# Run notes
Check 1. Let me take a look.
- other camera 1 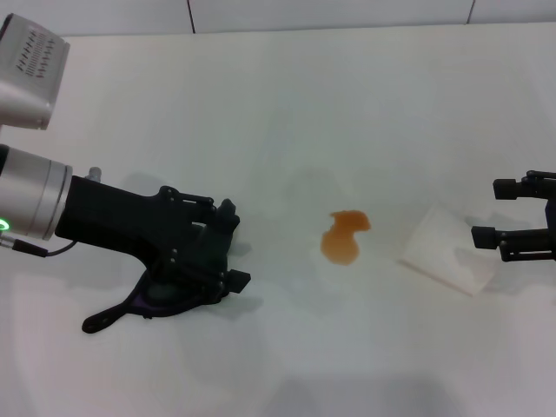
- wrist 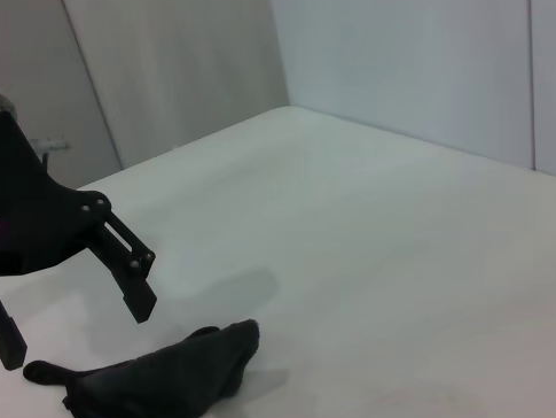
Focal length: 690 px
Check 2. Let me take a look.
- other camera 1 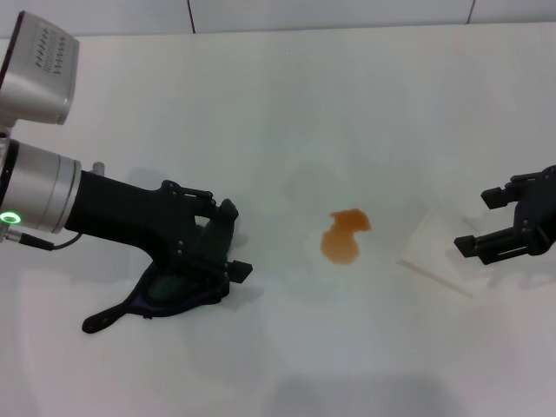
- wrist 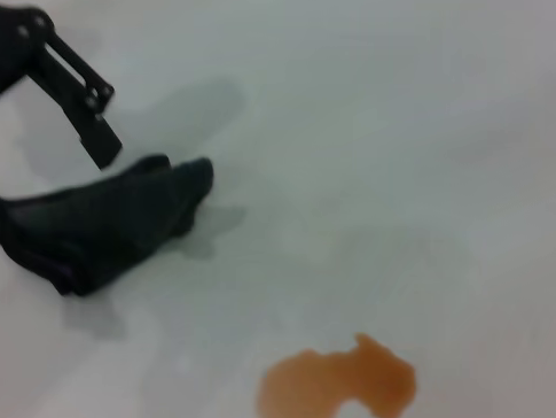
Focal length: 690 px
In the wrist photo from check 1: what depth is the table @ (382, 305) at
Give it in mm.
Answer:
I'd estimate 500 millimeters.
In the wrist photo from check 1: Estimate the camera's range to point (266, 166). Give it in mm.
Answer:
The camera is 771 millimeters from point (266, 166).
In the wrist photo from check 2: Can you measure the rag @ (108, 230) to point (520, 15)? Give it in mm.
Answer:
Close to 339 millimeters.
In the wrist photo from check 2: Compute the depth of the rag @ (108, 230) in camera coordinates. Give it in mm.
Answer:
About 378 millimeters.
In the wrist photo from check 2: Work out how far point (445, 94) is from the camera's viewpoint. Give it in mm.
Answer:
Its depth is about 464 millimeters.
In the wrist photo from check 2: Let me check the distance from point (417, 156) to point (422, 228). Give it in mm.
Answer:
Estimated: 59 millimeters.
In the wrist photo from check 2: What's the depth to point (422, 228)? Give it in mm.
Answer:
It's about 384 millimeters away.
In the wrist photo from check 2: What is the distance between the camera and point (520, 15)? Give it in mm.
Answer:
Depth: 515 millimeters.
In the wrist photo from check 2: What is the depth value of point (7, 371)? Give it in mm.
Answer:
It's roughly 351 millimeters from the lens.
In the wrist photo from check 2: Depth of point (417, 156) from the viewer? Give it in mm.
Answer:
Somewhere near 425 millimeters.
